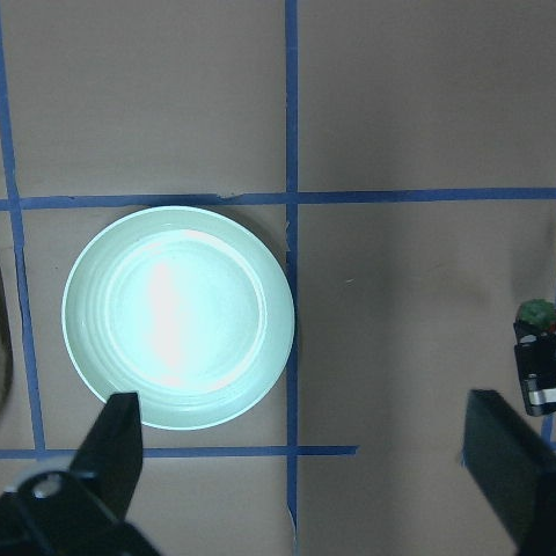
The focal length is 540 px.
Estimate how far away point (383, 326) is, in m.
0.489
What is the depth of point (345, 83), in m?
0.445
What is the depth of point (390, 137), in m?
0.454
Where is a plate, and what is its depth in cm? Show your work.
Pixel: (177, 315)
Endpoints: (77, 261), (280, 371)
Apparent size = sqrt((280 - 77)**2 + (371 - 261)**2) = 231 px
Physical size ~ 19.9 cm
Depth = focal length * physical size / apparent size = 540 * 19.9 / 231 = 46.5 cm
